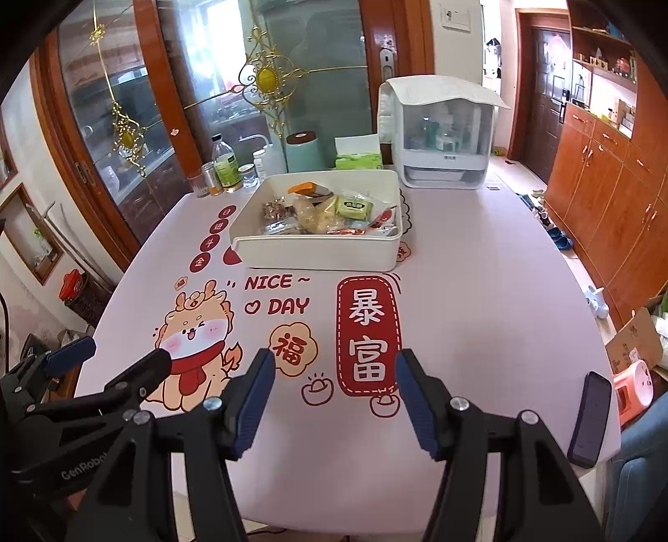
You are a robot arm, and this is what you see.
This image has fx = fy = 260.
Input: Report the point-to-point distance between the surface at (538, 353) and the surface at (529, 159). Roughly is fine.
Output: 321 cm
Input: Who's farther from the camera here, the surface at (465, 340) or the surface at (529, 159)?
Output: The surface at (529, 159)
Input: The surface at (143, 392) to the surface at (465, 340), how far? Roughly is fine.
Output: 39 cm
Input: Tell me the distance from the viewpoint to the surface at (143, 392). Roughly is fine.
Output: 9 cm
Input: How far is the surface at (219, 251) from where the picture was taken? Roughly is fine.
Output: 55 cm
